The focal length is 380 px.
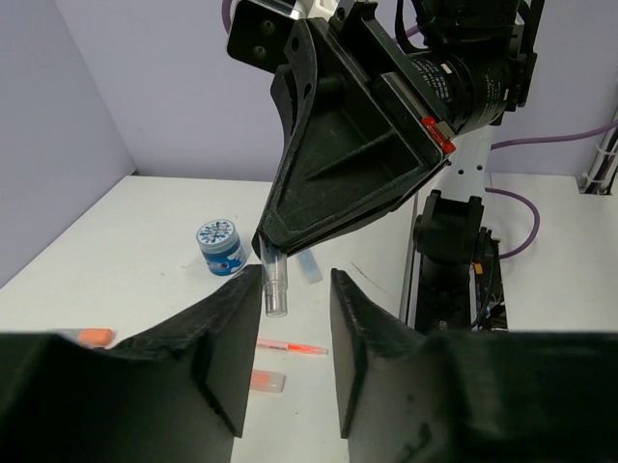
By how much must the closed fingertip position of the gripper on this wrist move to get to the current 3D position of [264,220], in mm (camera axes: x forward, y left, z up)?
(3, 12, 22)

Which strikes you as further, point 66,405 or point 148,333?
point 148,333

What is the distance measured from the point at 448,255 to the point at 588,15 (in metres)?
0.41

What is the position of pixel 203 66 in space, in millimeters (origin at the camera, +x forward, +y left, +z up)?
(739, 207, 331)

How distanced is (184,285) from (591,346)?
2.084 feet

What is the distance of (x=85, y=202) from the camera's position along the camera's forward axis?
83.6cm

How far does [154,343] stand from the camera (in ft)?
0.24

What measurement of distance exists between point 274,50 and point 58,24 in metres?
0.74

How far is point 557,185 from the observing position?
68.3 centimetres

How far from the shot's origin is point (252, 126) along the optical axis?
79.9 cm

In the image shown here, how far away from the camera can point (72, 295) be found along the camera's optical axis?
637 millimetres

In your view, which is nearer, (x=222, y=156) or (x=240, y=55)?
(x=240, y=55)

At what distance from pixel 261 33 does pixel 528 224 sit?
22.25 inches

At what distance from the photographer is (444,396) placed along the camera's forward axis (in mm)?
32

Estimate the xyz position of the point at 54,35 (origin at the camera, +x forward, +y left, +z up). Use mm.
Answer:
(728, 494, 388)

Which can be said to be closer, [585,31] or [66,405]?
[66,405]

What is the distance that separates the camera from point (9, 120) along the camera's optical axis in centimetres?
66.4

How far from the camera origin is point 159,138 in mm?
884

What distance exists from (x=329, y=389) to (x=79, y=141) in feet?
2.41

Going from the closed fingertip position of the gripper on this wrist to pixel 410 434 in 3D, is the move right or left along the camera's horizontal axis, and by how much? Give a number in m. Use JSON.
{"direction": "right", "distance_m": 0.017}

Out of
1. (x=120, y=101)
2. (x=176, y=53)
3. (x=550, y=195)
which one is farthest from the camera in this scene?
(x=120, y=101)

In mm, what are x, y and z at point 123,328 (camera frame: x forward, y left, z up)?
(569, 281, -141)

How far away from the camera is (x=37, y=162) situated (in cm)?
72.1

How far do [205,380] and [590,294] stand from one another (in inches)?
23.47

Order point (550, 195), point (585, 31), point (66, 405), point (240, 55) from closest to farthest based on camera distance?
1. point (66, 405)
2. point (240, 55)
3. point (585, 31)
4. point (550, 195)

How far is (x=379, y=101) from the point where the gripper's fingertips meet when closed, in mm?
96

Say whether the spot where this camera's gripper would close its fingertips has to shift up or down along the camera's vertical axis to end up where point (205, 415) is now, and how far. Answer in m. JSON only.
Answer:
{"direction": "down", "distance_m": 0.019}
